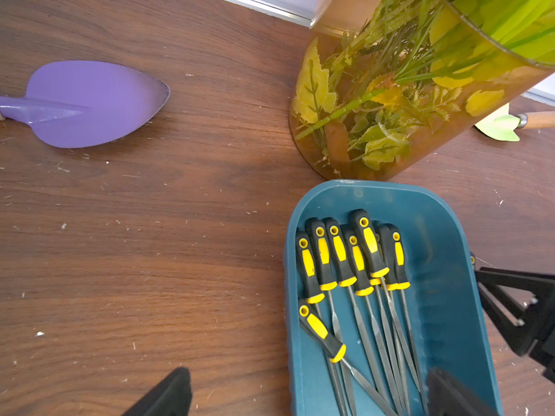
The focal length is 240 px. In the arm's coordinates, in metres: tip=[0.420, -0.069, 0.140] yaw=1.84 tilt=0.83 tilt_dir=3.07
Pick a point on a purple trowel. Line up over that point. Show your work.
Purple trowel: pixel (87, 101)
Where the gripper would land: (255, 340)
Gap right in the picture ≈ -0.150 m
Gap up in the picture ≈ 0.178 m
Picture right, in the arm's axes = (cos(yaw), sin(yaw)) = (cos(1.84), sin(1.84)) = (-0.266, 0.964)
Picture up, in the arm's axes = (-sin(yaw), cos(yaw)) = (-0.964, -0.266)
Move = gap right × picture right + gap up × picture up = -0.150 × (-0.266, 0.964) + 0.178 × (-0.964, -0.266) = (-0.132, -0.192) m
Goal = tip + move = (0.420, -0.069) + (-0.132, -0.192) = (0.288, -0.261) m
Distance to move = √((-0.132)² + (-0.192)²) = 0.233 m
Lined up before moving (within 0.02 m)? 0.233 ≥ 0.02, so no
